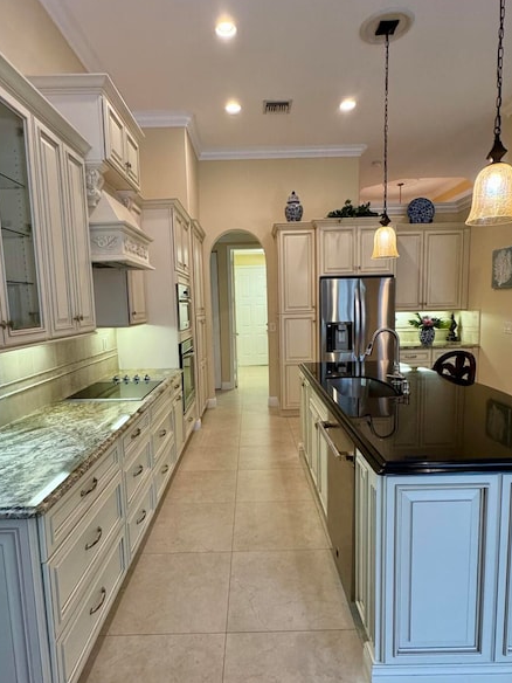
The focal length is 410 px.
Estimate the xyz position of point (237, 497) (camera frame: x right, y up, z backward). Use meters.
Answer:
(-0.14, -1.20, -3.09)

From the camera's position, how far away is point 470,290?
5524mm

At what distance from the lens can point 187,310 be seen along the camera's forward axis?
422cm

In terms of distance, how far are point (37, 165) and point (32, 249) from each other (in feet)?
1.27

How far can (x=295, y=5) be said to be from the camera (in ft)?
9.17

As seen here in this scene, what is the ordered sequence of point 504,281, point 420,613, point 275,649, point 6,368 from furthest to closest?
1. point 504,281
2. point 6,368
3. point 275,649
4. point 420,613

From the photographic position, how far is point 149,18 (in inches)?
113

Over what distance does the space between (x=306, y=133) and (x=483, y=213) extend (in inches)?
136

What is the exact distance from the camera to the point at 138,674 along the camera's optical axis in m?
1.61

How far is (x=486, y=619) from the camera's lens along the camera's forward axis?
146 cm

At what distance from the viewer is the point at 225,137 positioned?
4.94 metres

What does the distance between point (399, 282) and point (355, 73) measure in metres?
2.84

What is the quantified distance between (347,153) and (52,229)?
4.47m

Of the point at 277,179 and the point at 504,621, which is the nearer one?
the point at 504,621

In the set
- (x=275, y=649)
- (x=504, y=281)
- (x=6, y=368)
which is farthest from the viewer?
(x=504, y=281)

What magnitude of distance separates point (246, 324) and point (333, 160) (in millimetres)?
4467

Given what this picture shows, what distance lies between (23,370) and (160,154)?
3043mm

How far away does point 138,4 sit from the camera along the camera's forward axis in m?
2.74

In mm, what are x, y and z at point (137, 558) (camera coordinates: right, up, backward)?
(-696, -1273, -2352)

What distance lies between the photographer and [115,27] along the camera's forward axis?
2.95 metres

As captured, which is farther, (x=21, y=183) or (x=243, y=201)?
(x=243, y=201)

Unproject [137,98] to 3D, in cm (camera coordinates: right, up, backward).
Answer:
(-114, 231, -396)

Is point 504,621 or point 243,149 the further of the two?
point 243,149
